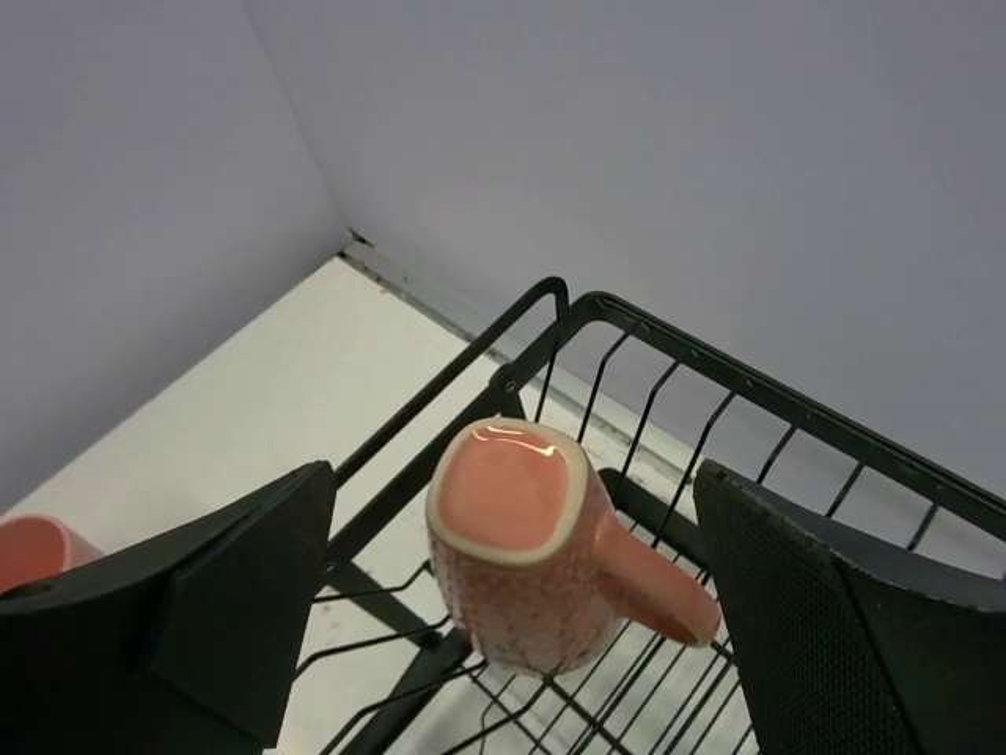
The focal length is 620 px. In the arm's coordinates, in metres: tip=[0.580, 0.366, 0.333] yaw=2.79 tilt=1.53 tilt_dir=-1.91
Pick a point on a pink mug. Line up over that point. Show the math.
Pink mug: at (527, 549)
Spot straight below the gripper: (521, 500)
Gap right in the picture: about 0.002 m
Gap up in the picture: about -0.013 m
Picture right, in the arm's axes = (cos(yaw), sin(yaw)) = (cos(2.79), sin(2.79)) = (-0.939, 0.344)
Picture up, in the arm's axes = (-sin(yaw), cos(yaw)) = (-0.344, -0.939)
Move = gap right * picture right + gap up * picture up = 0.002 * (-0.939, 0.344) + (-0.013) * (-0.344, -0.939) = (0.003, 0.013) m
New position = tip + move = (0.580, 0.366) + (0.003, 0.013) = (0.583, 0.379) m
Length of the move = sqrt(0.003^2 + 0.013^2) = 0.013 m
Already lined up (within 0.02 m)? 0.013 < 0.02, so yes
